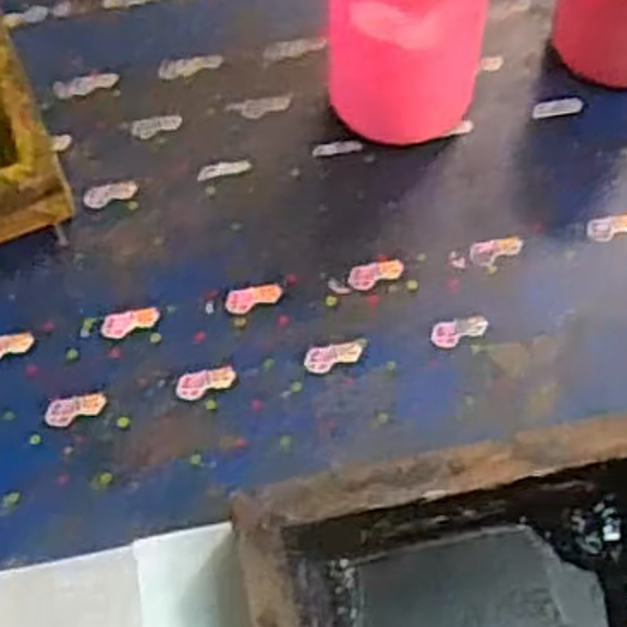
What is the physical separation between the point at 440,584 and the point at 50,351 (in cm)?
26.4

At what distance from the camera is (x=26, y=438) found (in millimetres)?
560

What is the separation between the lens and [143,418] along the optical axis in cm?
56.4

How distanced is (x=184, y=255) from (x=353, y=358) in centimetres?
13.0

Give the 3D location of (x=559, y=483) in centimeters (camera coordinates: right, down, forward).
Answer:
(12.9, 9.0, 52.6)

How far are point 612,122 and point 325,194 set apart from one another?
0.669ft

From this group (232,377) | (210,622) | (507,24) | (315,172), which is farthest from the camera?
(507,24)

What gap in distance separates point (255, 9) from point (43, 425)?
361mm

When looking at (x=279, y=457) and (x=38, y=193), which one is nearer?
(x=279, y=457)

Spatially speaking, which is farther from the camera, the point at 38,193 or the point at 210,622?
the point at 38,193

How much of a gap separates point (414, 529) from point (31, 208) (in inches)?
12.13

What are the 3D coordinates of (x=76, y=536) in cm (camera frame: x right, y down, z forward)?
(-12.7, 12.0, 52.9)

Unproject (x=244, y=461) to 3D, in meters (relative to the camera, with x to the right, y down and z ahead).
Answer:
(-0.038, 0.082, 0.549)

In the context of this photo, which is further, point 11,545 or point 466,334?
point 466,334

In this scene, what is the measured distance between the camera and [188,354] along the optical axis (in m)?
0.59

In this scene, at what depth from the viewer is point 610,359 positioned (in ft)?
1.90

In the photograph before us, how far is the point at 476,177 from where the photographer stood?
653 mm

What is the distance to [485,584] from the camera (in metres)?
0.51

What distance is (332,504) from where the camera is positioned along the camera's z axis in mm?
489

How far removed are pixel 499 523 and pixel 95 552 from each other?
21.4cm

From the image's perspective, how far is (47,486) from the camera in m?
0.55

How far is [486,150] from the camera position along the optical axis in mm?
665

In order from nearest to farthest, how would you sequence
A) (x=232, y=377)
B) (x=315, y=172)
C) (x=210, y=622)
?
(x=210, y=622), (x=232, y=377), (x=315, y=172)
